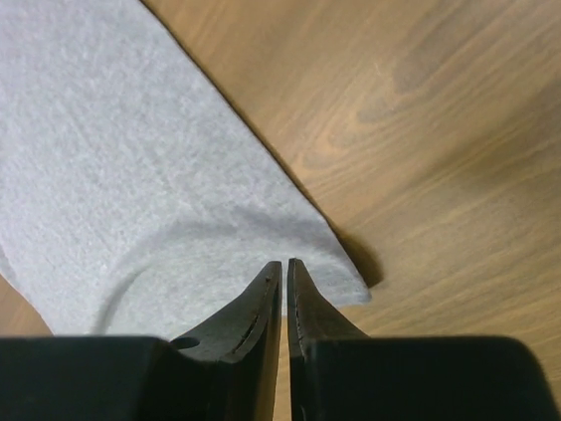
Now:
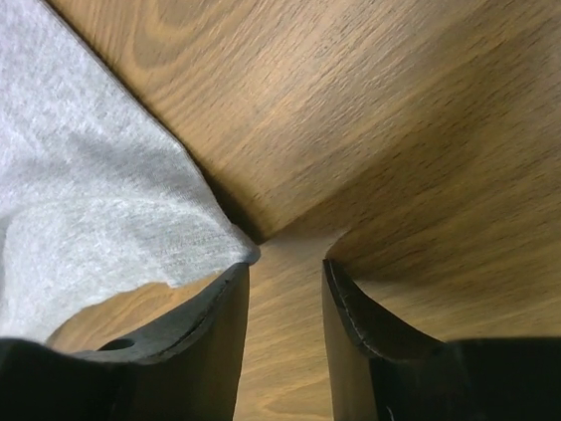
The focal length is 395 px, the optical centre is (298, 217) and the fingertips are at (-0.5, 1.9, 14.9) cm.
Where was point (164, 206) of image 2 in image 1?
[307, 258]
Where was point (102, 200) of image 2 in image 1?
[245, 253]
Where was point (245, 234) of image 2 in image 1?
[363, 280]
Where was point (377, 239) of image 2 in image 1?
[460, 284]
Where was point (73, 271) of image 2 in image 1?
[200, 308]
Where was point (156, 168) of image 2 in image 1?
[305, 232]
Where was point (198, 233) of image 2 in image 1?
[331, 277]
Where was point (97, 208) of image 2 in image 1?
[238, 259]
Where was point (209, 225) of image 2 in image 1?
[341, 272]
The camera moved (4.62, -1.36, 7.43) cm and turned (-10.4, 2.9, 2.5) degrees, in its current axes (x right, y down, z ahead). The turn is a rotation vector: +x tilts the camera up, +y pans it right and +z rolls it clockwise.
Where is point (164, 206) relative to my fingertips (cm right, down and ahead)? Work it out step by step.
In image 1: (307, 258)
Lens distortion: small
With the camera's turn undone = (307, 258) rotated by (10.4, -2.9, -2.5) degrees = (287, 186)
Disparity in x = 287 − 164 = 123 px
Pixels from centre = 287 − 298 = -11 px
Depth = (focal length × move right − pixels from centre × move ahead) ÷ disparity = (395 × 4.62 − (-11) × 7.43) ÷ 123 = (1824.9 − (-81.73)) ÷ 123 = 1906.63 ÷ 123 = 15.5 cm
Right of the camera = (x − centre x) × depth ÷ focal length = (164 − 298) × 15.5 ÷ 395 = -5.3 cm
Down from the camera = (y − centre y) × depth ÷ focal length = (206 − 217) × 15.5 ÷ 395 = -0.4 cm
From the fingertips = (right, down, depth) − fingertips = (-5.3, -0.4, 15.5) − (-0.5, 1.9, 14.9) = (-4.8, -2.3, 0.6) cm
Would the fingertips close on that exact spot? no
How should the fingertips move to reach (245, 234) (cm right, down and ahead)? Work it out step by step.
In image 1: (363, 280)
Lens distortion: small
With the camera's turn undone = (363, 280) rotated by (10.4, -2.9, -2.5) degrees = (343, 205)
Disparity in x = 343 − 245 = 98 px
Pixels from centre = 343 − 298 = 45 px
Depth = (focal length × move right − pixels from centre × move ahead) ÷ disparity = (395 × 4.62 − 45 × 7.43) ÷ 98 = (1824.9 − 334.35) ÷ 98 = 1490.55 ÷ 98 = 15.2 cm
Right of the camera = (x − centre x) × depth ÷ focal length = (245 − 298) × 15.2 ÷ 395 = -2.0 cm
Down from the camera = (y − centre y) × depth ÷ focal length = (234 − 217) × 15.2 ÷ 395 = 0.7 cm
From the fingertips = (right, down, depth) − fingertips = (-2.0, 0.7, 15.2) − (-0.5, 1.9, 14.9) = (-1.5, -1.2, 0.3) cm
Would the fingertips close on that exact spot? maybe
